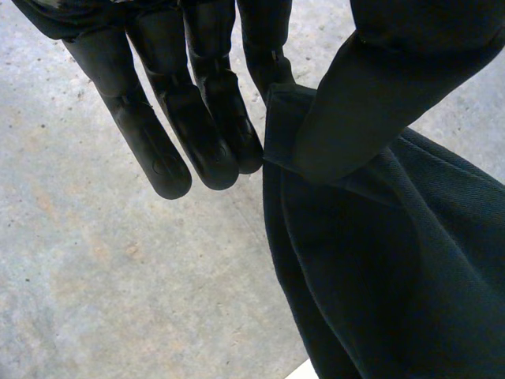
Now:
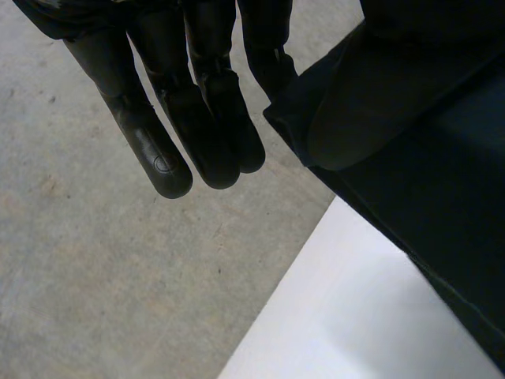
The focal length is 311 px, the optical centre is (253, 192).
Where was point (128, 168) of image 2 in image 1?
[191, 257]
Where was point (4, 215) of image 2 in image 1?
[93, 261]
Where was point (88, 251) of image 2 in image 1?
[138, 309]
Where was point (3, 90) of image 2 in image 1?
[132, 173]
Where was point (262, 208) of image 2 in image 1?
[277, 323]
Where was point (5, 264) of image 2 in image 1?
[78, 297]
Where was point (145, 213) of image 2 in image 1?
[190, 295]
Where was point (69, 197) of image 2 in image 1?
[142, 263]
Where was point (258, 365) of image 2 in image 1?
out of view
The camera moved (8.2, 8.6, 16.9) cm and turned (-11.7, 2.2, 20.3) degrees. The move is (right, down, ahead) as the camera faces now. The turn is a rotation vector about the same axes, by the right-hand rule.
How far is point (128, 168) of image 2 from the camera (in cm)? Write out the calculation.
Same point in image 1: (191, 257)
Lens distortion: small
With the camera's turn undone = (191, 257) rotated by (11.7, -2.2, -20.3) degrees = (196, 213)
Parallax in x = 196 - 128 = 68 px
Pixels from centre = 196 - 253 = -57 px
Depth = (focal length * move right - pixels from centre * move ahead) / parallax = (311 * 8.2 - (-57) * 16.9) / 68 = (2550.2 - (-963.3)) / 68 = 3513.5 / 68 = 51.7 cm
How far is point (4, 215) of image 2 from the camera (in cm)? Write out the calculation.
Same point in image 1: (93, 261)
Lens distortion: small
With the camera's turn undone = (93, 261) rotated by (11.7, -2.2, -20.3) degrees = (107, 250)
Parallax in x = 107 - 4 = 103 px
Pixels from centre = 107 - 253 = -146 px
Depth = (focal length * move right - pixels from centre * move ahead) / parallax = (311 * 8.2 - (-146) * 16.9) / 103 = (2550.2 - (-2467.4)) / 103 = 5017.6 / 103 = 48.7 cm
